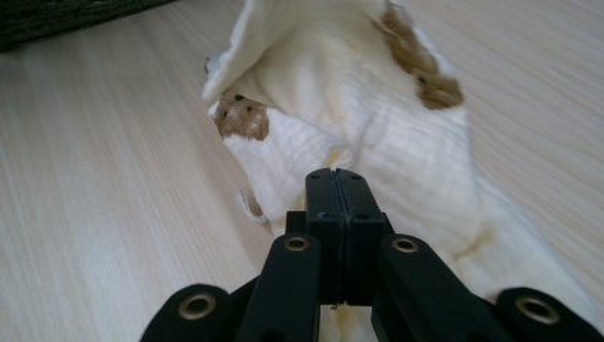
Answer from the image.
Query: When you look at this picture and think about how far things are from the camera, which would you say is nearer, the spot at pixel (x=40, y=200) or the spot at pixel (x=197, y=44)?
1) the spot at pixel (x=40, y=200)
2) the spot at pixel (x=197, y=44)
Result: 1
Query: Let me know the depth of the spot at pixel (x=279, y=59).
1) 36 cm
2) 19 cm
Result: 2
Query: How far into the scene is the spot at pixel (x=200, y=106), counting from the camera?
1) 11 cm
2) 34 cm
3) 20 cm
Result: 3
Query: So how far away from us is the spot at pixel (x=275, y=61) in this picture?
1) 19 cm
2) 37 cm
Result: 1
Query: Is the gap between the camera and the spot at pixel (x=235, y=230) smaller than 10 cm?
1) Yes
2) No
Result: 2
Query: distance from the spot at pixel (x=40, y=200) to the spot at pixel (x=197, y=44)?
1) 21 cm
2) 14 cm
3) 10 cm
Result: 2
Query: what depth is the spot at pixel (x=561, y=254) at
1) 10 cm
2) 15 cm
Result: 2
